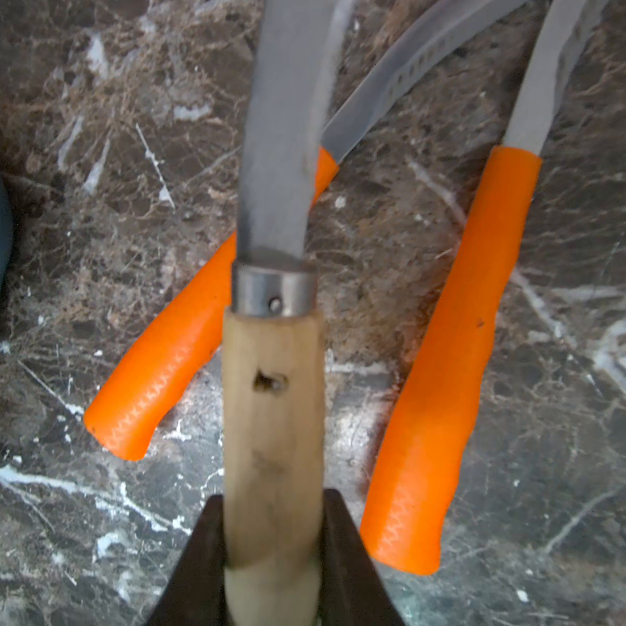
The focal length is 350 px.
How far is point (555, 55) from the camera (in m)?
0.108
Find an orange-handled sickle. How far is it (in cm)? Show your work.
Position in the image: (416, 472)
Opposite edges: (394, 566), (501, 146)
Size in pixels = √((501 − 394)² + (566 − 146)²) = 433 px
Physical size ≈ 14.2 cm
Depth = focal length × physical size ÷ size in pixels = 350 × 14.2 ÷ 433 = 11.5 cm
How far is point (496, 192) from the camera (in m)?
0.113
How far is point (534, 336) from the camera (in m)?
0.128
